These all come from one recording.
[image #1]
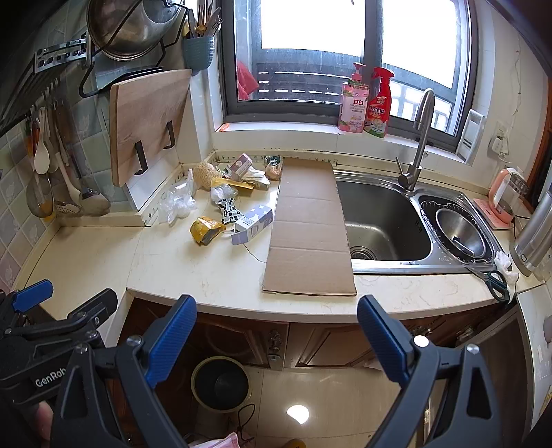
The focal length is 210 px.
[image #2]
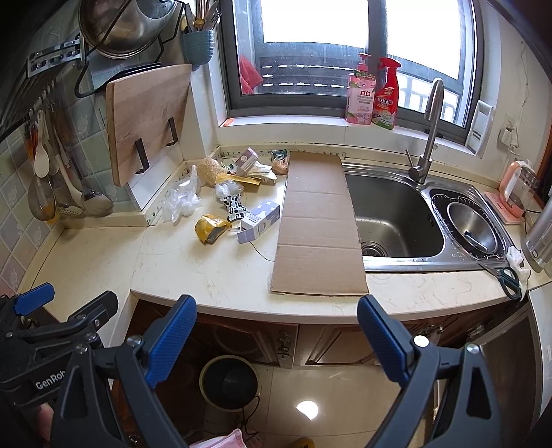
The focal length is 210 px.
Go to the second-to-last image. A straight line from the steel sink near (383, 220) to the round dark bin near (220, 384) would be 98.0 cm long.
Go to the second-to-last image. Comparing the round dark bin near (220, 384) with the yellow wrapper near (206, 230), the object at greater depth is the round dark bin.
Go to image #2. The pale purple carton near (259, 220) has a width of 5.1 cm.
